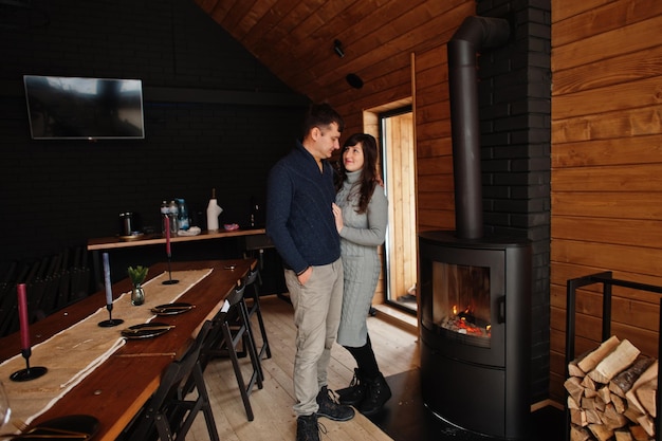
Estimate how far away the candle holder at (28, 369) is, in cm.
145.6
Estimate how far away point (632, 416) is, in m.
1.803
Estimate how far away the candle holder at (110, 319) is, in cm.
199.4
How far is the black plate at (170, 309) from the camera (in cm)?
220.1
